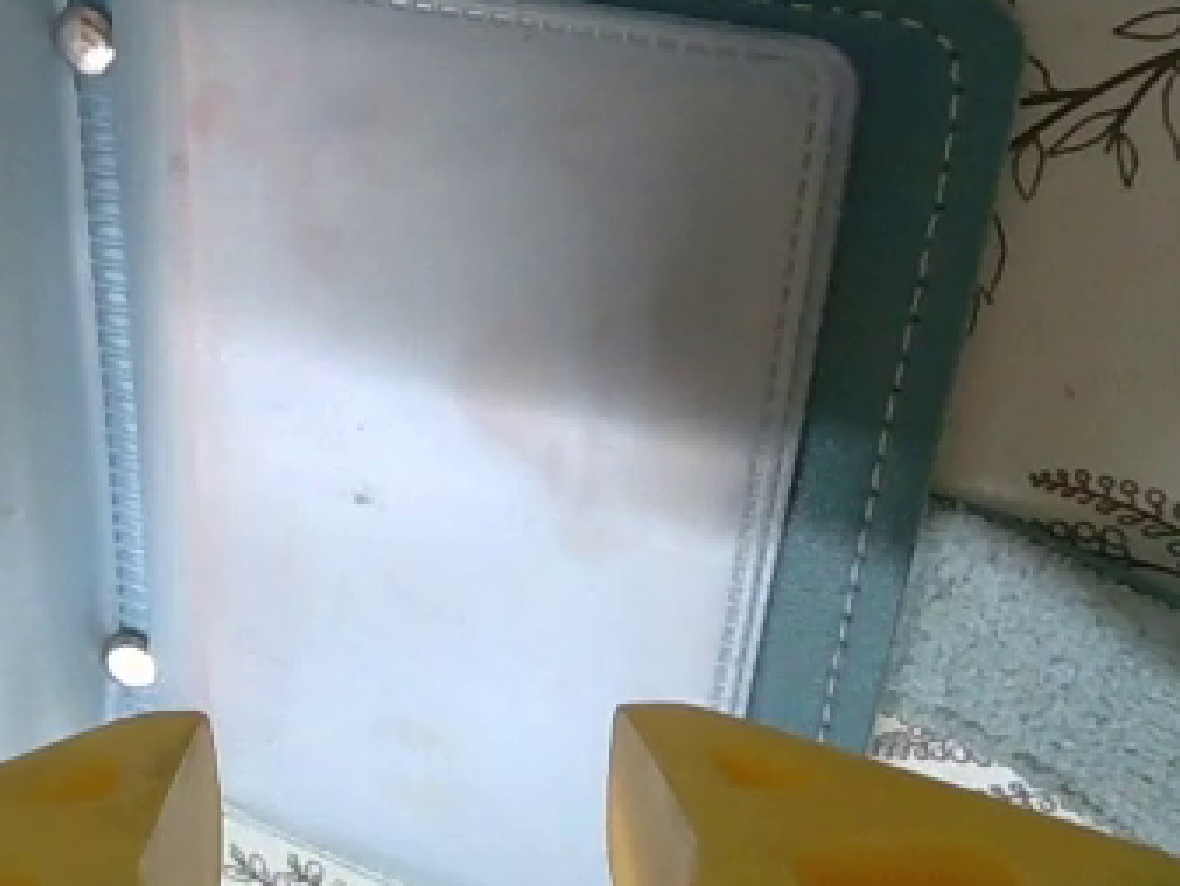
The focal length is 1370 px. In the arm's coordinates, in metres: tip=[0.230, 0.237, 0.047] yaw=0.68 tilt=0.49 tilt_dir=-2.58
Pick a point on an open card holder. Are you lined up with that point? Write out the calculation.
Open card holder: at (495, 425)
Spot straight below the gripper: (566, 552)
Error right in the image ≈ -0.007 m
Error up in the image ≈ 0.011 m
Image right, in the arm's axes = (cos(yaw), sin(yaw)) = (cos(0.68), sin(0.68)) = (0.778, 0.629)
Image up, in the arm's axes = (-sin(yaw), cos(yaw)) = (-0.629, 0.778)
Move = error right * image right + error up * image up = -0.007 * (0.778, 0.629) + 0.011 * (-0.629, 0.778) = (-0.012, 0.004) m
New position = tip + move = (0.230, 0.237) + (-0.012, 0.004) = (0.218, 0.241) m
Distance to move = sqrt((-0.012)^2 + 0.004^2) = 0.013 m
Lined up (within 0.02 m)? 0.013 < 0.02, so yes
